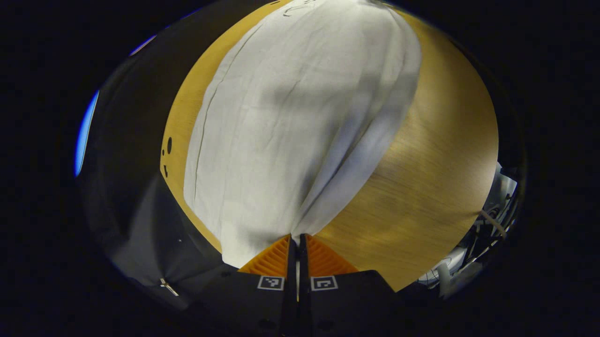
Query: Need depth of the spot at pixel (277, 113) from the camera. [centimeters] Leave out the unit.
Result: 14.8
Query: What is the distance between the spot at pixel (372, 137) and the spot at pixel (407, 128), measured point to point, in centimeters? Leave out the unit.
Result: 3.8
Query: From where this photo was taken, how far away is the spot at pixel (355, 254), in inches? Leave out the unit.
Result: 4.9
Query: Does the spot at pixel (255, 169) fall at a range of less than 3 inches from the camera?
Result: Nope.
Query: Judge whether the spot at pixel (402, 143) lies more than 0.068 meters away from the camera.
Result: Yep.
